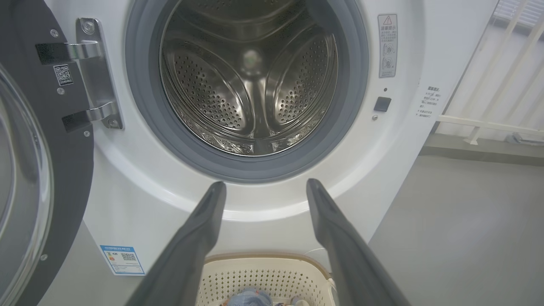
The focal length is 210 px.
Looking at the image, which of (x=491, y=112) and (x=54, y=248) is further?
(x=491, y=112)

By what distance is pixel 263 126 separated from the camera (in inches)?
27.21

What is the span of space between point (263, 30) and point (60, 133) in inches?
19.57

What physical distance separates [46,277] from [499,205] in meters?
1.506

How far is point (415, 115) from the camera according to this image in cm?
32.2

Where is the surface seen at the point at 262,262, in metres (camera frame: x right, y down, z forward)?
(-0.024, 0.213, 0.451)

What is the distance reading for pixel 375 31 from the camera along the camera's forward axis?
0.273 metres

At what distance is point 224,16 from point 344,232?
601 mm

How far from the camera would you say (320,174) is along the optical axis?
388 mm

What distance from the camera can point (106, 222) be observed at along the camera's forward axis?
1.242ft

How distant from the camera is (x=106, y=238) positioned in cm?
40.1

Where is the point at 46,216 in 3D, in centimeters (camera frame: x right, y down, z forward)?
(-25.0, 5.7, 21.5)

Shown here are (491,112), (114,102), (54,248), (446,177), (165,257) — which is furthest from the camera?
(491,112)

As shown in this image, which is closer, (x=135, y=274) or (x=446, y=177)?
(x=135, y=274)

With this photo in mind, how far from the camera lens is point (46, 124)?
199 mm

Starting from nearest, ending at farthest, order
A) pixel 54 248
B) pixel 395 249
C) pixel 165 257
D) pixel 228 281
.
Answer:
1. pixel 165 257
2. pixel 54 248
3. pixel 228 281
4. pixel 395 249

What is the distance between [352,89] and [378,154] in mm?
126

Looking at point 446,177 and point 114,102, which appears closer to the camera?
point 114,102

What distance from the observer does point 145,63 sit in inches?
10.27

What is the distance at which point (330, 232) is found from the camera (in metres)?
0.076

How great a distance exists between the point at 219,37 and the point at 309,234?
540mm

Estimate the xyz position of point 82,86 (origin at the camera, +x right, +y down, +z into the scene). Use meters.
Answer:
(-0.226, -0.092, 0.235)

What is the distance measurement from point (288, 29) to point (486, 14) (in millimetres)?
412
